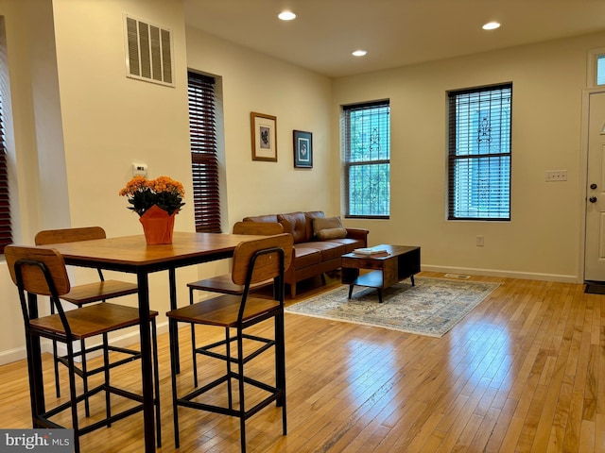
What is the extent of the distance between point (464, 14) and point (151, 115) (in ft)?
9.68

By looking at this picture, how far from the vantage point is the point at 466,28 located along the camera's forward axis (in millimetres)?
4469

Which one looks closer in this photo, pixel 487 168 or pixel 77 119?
pixel 77 119

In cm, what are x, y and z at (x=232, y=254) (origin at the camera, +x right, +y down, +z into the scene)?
(-31, 12, 197)

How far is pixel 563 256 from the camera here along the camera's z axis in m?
5.05

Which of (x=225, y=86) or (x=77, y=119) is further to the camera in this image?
(x=225, y=86)

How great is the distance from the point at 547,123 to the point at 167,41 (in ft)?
13.6

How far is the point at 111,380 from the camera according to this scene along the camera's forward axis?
8.73 feet

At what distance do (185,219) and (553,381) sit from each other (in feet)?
9.25

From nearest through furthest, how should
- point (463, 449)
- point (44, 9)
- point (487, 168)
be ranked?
point (463, 449) → point (44, 9) → point (487, 168)

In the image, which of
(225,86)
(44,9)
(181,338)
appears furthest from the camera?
(225,86)

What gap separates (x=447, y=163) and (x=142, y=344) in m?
4.89

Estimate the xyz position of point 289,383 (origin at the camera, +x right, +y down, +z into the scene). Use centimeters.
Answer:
(-7, 92, 258)

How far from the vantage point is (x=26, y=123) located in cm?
304

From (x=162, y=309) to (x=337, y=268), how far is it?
219 centimetres

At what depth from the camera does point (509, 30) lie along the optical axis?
4.56 m

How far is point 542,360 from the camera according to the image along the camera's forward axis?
2.81 meters

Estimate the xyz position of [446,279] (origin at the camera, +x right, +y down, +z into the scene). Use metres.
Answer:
(1.73, 0.64, 5.30)

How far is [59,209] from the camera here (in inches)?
116

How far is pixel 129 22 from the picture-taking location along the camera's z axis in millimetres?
3172

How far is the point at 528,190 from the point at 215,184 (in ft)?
11.9

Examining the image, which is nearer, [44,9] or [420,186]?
[44,9]

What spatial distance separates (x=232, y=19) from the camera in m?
4.08
